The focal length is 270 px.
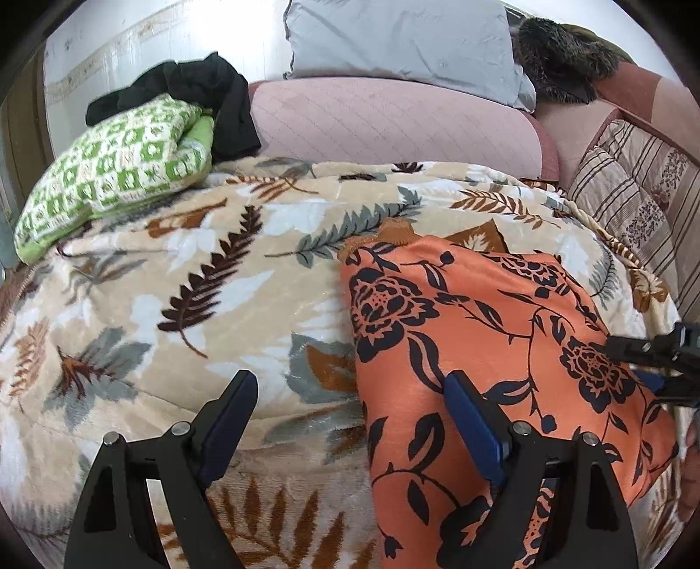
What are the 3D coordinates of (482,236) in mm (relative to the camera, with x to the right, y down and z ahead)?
(178, -86, 320)

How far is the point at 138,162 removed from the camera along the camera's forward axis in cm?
27.7

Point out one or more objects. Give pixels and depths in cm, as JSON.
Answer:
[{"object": "blanket", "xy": [210, 280], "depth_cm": 24.8}, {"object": "orange cloth", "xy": [495, 333], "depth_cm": 13.7}]

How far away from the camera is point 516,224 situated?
330 millimetres

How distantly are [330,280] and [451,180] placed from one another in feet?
1.058

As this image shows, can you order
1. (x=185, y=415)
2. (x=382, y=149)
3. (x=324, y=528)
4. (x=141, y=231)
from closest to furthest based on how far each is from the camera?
(x=324, y=528), (x=185, y=415), (x=141, y=231), (x=382, y=149)

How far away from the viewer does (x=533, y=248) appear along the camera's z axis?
30.5 cm

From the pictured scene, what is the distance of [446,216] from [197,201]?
0.385 meters

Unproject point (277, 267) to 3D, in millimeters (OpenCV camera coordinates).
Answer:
(-72, -34, 265)

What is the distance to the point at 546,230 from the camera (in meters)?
0.327

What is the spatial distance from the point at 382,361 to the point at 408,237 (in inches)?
4.64

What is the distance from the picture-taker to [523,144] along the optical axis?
42.4 centimetres

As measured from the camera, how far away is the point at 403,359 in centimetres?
13.0

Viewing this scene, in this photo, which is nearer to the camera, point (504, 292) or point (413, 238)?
point (504, 292)

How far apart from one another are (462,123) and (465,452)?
554 mm

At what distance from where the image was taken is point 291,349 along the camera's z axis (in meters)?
0.201

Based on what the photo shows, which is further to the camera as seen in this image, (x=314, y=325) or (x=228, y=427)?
(x=314, y=325)

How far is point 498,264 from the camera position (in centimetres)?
20.5
